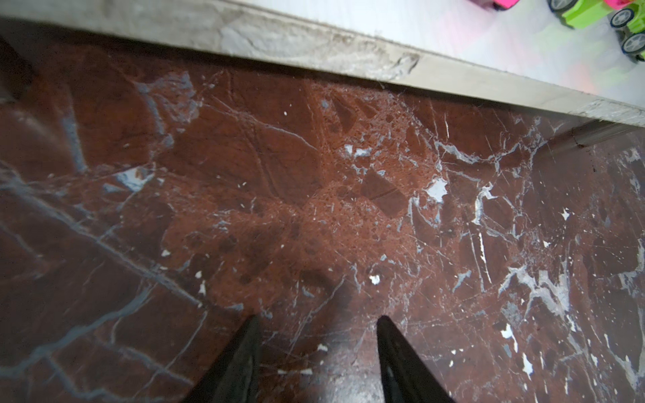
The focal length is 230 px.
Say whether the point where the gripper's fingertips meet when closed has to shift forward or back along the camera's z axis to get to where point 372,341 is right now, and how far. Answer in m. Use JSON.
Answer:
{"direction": "forward", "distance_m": 0.023}

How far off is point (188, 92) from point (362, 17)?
0.293 ft

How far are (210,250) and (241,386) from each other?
0.050 meters

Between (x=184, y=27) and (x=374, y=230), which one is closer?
(x=184, y=27)

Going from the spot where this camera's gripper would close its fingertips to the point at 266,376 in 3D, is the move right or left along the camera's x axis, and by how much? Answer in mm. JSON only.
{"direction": "left", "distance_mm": 23}

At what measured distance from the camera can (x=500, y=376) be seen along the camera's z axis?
141mm

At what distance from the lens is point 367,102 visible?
154 mm

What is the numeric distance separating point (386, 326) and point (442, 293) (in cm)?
7.6

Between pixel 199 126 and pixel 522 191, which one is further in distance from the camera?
pixel 522 191

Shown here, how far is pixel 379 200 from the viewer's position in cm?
13.9

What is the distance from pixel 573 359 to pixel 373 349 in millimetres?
174

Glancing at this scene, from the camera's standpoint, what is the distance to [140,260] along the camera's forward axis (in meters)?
0.091

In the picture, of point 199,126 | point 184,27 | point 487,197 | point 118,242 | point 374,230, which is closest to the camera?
point 184,27

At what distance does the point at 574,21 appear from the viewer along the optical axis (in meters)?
0.135

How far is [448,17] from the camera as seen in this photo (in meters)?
0.092

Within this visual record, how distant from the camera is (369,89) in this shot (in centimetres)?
15.7

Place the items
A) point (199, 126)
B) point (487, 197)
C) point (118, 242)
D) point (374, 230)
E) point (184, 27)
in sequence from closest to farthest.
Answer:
point (184, 27) → point (118, 242) → point (199, 126) → point (374, 230) → point (487, 197)

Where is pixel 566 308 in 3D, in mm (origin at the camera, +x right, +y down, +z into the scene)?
(195, 80, 180)

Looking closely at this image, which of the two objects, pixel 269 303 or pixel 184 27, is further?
pixel 269 303

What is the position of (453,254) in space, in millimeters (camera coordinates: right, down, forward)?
(88, 34, 151)

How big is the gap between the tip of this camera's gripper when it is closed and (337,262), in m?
0.034

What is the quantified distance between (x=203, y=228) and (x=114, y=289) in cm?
3.6

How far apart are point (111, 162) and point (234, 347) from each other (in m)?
0.087

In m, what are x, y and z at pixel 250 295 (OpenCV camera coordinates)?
(-0.032, 0.040, 0.102)

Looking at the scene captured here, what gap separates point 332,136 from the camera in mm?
138

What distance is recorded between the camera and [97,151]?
3.69 inches

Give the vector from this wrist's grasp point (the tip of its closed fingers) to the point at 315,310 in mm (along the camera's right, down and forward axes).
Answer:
(-2, -1, 16)
